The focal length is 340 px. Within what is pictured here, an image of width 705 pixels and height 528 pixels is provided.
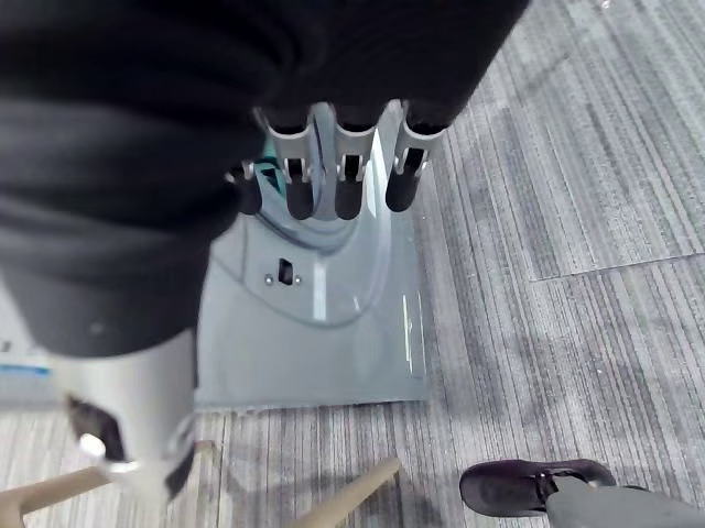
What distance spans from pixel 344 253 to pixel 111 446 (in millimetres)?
365

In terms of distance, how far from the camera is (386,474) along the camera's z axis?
19.57 inches

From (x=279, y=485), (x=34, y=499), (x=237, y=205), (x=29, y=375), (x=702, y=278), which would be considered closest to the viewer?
(x=237, y=205)

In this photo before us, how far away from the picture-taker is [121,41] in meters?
0.039

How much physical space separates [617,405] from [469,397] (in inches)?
7.20

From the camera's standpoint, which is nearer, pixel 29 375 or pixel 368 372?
pixel 29 375

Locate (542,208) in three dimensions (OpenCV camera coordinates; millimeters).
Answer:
(315, -120, 552)

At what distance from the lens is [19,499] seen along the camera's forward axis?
34.7 cm

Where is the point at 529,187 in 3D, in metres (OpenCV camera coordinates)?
(0.303, -0.158, 0.568)

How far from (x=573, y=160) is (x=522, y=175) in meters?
0.075

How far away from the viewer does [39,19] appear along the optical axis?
0.035 metres

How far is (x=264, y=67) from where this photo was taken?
0.051 m

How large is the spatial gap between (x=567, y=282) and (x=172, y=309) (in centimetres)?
57.6

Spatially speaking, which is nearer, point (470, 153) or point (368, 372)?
point (368, 372)

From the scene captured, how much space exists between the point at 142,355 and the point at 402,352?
0.472 m

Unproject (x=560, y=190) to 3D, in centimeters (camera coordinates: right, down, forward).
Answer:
(34.1, -14.8, 54.9)

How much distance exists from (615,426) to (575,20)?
2.259 feet

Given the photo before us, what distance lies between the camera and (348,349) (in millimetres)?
385

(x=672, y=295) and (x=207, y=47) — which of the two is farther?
(x=672, y=295)

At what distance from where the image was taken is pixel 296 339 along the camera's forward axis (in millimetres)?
316

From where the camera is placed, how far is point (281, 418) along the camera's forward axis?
64.8cm

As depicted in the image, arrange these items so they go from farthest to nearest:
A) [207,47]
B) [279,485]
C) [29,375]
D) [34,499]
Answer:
[279,485] → [34,499] → [29,375] → [207,47]

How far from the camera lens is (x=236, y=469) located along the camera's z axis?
0.663 m
